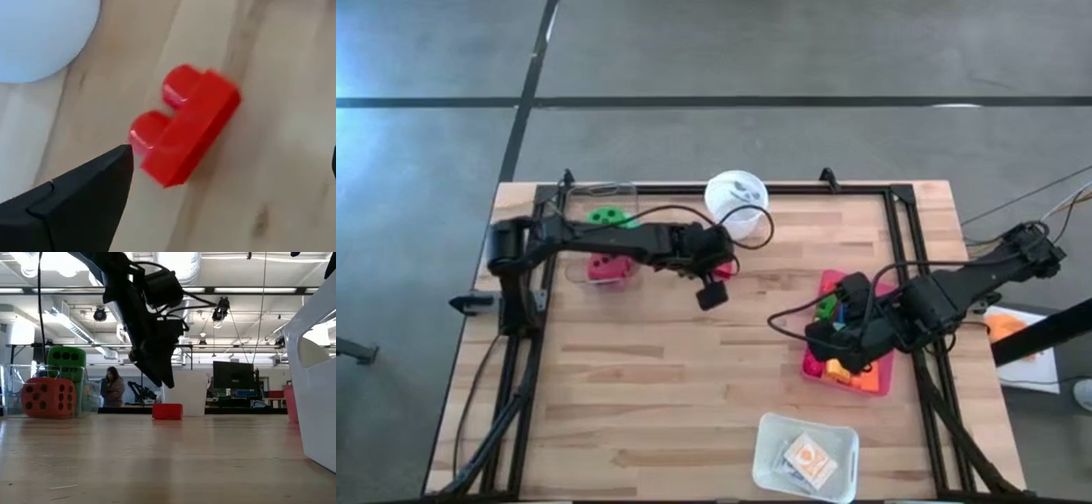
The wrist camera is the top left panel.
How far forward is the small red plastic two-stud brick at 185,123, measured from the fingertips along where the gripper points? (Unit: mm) The approach-axis offset between the TCP and the small red plastic two-stud brick at 185,123 is 39 mm.
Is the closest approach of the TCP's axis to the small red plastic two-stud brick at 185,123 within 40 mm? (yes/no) yes
